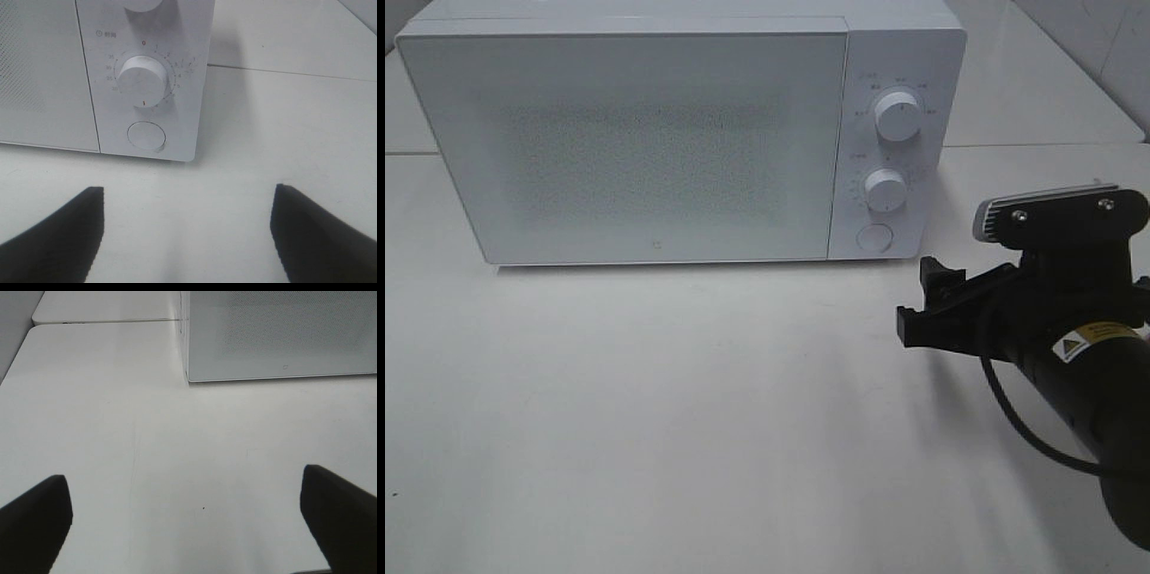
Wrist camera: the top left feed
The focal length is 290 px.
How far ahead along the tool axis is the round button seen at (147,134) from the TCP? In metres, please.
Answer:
Approximately 0.151 m
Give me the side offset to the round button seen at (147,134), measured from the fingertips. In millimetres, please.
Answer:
35 mm left
